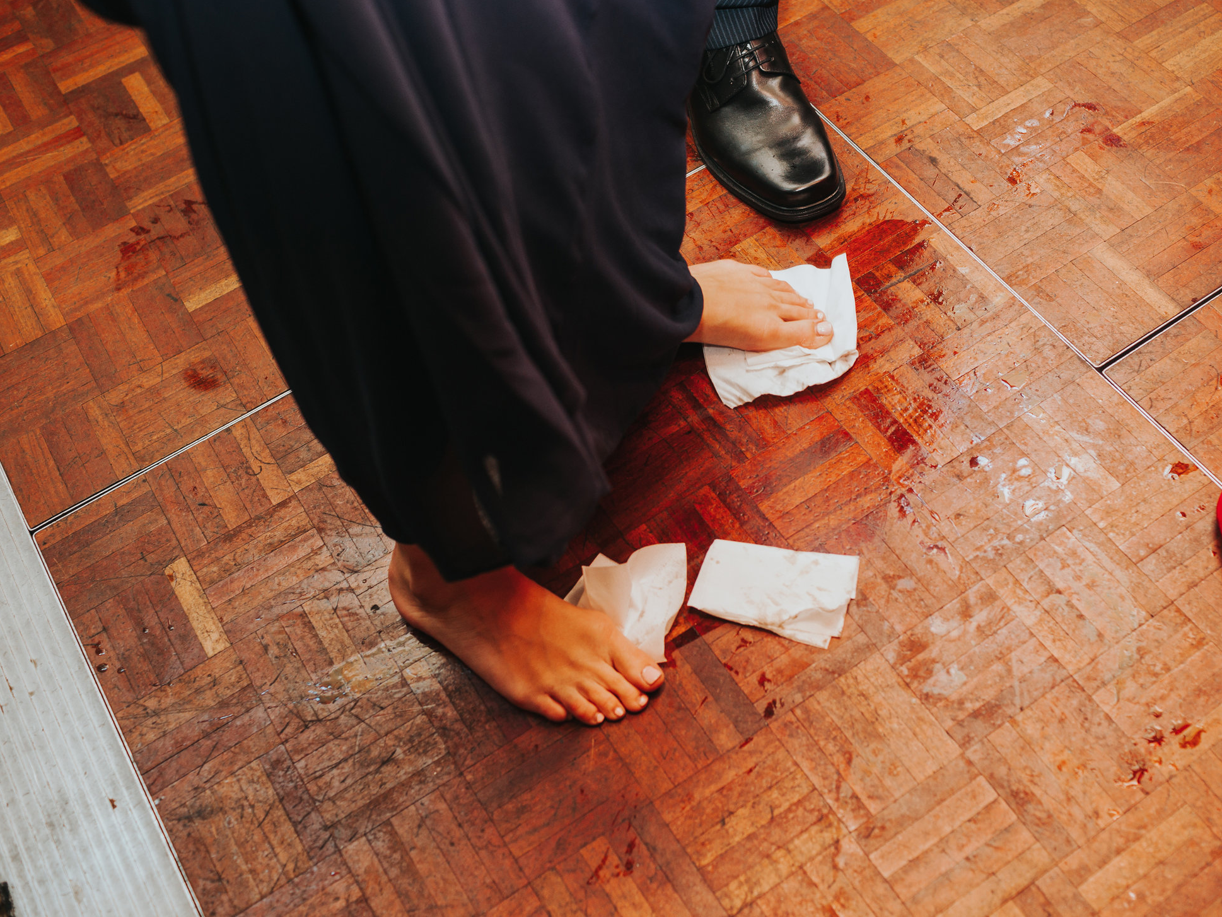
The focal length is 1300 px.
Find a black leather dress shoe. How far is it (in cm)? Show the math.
Location: (763, 132)
Edges: (715, 49), (813, 219)
Size in the image = √((813 - 715)² + (219 - 49)²) = 196 px
Real size ≈ 18.6 cm
Depth = focal length · real size / size in the image = 1300 · 18.6 / 196 = 123.4 cm
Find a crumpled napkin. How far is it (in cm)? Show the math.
Location: (777, 589)
Edges: (697, 577), (851, 599)
Size in the image = √((851 - 697)² + (599 - 577)²) = 156 px
Real size ≈ 12.2 cm
Depth = focal length · real size / size in the image = 1300 · 12.2 / 156 = 101.7 cm
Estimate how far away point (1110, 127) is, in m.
1.257
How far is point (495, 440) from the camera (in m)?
0.780
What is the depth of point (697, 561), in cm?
103.6
